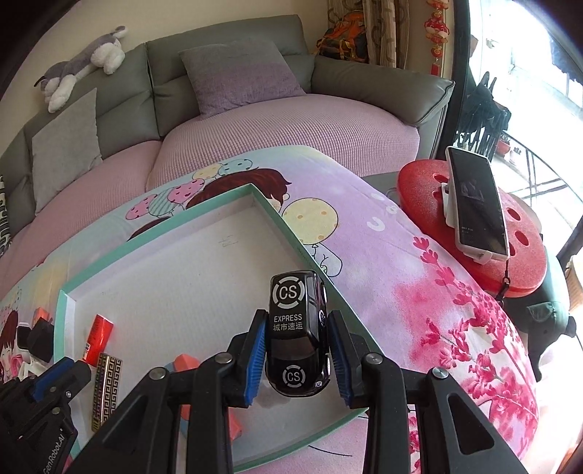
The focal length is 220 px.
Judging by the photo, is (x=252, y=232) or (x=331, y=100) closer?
(x=252, y=232)

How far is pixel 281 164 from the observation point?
0.317m

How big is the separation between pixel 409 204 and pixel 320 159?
15.8 centimetres

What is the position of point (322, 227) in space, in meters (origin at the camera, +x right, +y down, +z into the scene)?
(0.027, -0.031, 0.223)

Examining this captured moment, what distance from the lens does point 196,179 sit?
323 millimetres

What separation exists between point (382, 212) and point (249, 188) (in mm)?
151

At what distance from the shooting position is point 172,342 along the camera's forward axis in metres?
0.159

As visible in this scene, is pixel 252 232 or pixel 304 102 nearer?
pixel 252 232

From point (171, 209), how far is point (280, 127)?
33.4 centimetres

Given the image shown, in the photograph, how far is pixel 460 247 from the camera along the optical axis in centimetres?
18.8

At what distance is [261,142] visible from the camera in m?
0.438

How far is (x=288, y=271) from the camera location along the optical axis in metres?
0.198

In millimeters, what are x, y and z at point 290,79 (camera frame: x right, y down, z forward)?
(-19, -692, 670)

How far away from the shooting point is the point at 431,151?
685mm

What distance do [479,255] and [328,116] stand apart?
1.686ft

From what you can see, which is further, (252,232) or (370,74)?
(370,74)

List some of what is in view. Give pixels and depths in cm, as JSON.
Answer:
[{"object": "glossy black toy car", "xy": [297, 328], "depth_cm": 10.1}]

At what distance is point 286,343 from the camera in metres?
0.100
